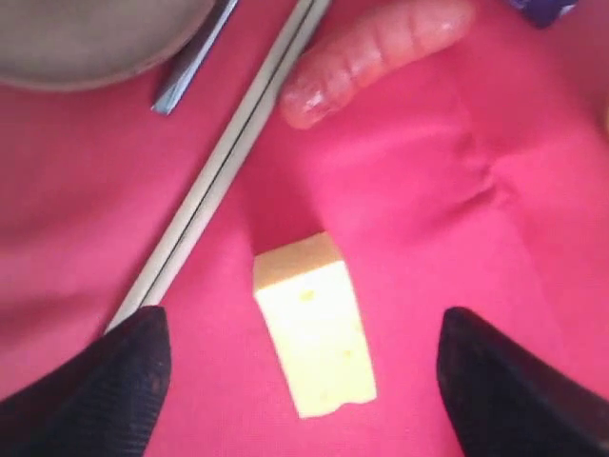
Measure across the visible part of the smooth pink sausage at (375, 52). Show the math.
Real size ~ 2.6 cm
Edges: (356, 20), (387, 73)
Apparent size = sqrt((387 - 356)**2 + (73 - 20)**2) = 61 px
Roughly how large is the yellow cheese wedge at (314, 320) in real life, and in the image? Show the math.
Real size ~ 6.5 cm
Edges: (287, 245), (344, 404)
Apparent size = sqrt((344 - 287)**2 + (404 - 245)**2) = 169 px
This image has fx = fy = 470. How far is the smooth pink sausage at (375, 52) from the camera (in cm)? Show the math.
Distance = focal length * real size / apparent size = 470 * 2.6 / 61 = 20.0 cm
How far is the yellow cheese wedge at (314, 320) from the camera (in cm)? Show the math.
Distance = focal length * real size / apparent size = 470 * 6.5 / 169 = 18.1 cm
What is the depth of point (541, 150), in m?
0.20
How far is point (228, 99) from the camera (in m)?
0.21
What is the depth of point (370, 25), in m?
0.20
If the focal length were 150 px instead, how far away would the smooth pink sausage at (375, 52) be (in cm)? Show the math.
Distance = focal length * real size / apparent size = 150 * 2.6 / 61 = 6.4 cm
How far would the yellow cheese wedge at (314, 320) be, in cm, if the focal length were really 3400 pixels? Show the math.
Distance = focal length * real size / apparent size = 3400 * 6.5 / 169 = 130.8 cm
